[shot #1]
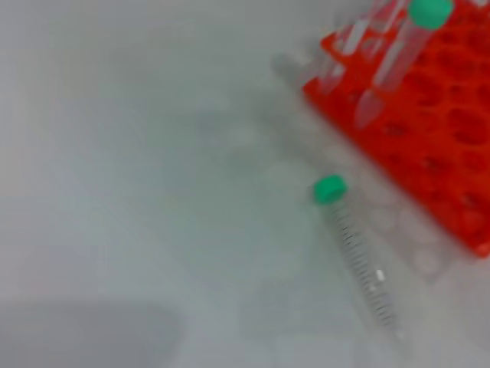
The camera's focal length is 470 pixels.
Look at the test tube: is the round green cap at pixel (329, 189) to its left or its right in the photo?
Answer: Left.
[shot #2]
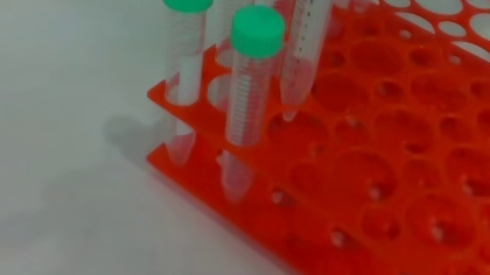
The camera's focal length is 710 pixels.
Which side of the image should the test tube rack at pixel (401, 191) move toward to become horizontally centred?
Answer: Left.
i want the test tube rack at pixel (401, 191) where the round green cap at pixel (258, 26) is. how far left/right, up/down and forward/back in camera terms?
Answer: Left 6.0 centimeters, up 6.8 centimeters and back 3.5 centimeters.
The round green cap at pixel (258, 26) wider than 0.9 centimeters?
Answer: Yes.
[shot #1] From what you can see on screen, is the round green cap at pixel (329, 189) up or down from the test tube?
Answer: Down.
